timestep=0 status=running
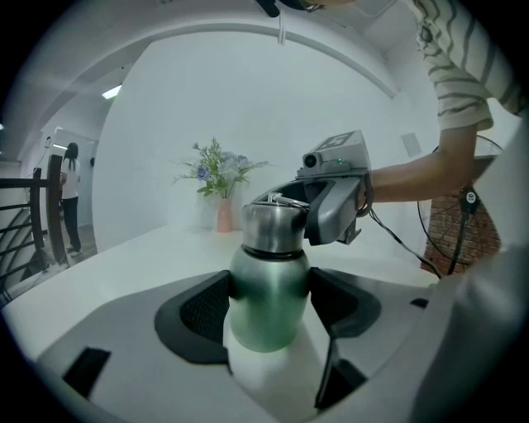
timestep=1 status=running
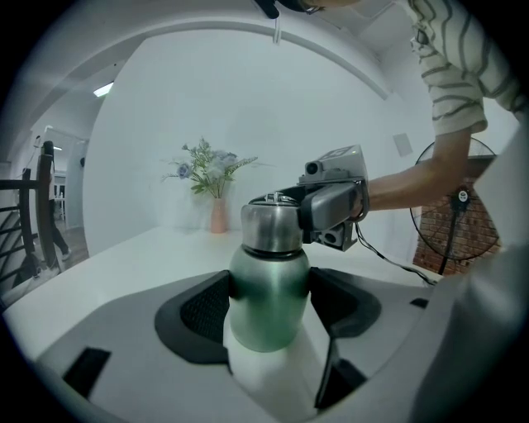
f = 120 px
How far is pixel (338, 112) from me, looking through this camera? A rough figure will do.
22 inches
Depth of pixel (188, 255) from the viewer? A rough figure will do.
11 inches
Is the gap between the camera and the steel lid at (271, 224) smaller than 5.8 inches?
Yes
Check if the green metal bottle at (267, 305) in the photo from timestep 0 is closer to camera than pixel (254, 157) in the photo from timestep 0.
Yes
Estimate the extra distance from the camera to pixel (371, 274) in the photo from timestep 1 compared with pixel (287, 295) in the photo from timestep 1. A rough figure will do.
6 inches
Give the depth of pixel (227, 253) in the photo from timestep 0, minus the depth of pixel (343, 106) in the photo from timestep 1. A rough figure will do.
-11 inches
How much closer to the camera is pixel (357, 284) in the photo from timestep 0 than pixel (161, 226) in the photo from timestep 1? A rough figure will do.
14 inches
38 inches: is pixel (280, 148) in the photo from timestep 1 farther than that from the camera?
No
